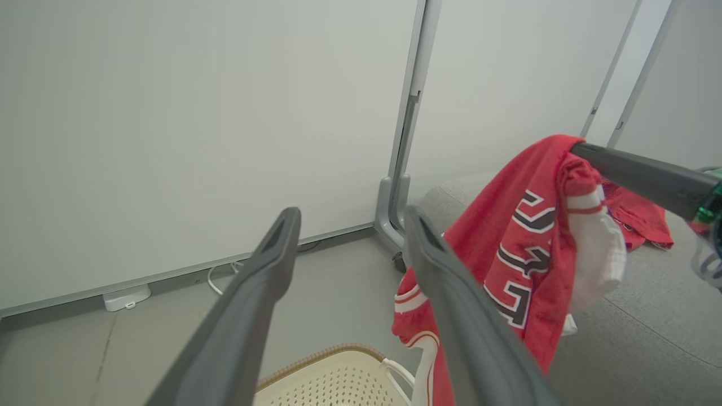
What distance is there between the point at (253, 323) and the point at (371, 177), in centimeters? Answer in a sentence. The distance separating the point at (253, 323) and the point at (371, 177) is roughly 79.5 cm.
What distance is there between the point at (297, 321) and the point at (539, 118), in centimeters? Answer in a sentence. The distance separating the point at (297, 321) and the point at (539, 118) is roughly 116.9 cm.
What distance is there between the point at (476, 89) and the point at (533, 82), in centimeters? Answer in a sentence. The distance separating the point at (476, 89) and the point at (533, 82) is roughly 28.4 cm.
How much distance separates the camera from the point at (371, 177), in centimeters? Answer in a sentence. From the viewpoint of this photo, the point at (371, 177) is 85.1 cm away.
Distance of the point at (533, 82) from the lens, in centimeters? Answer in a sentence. The camera is separated from the point at (533, 82) by 99.2 cm.
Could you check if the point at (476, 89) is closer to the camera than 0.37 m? No.
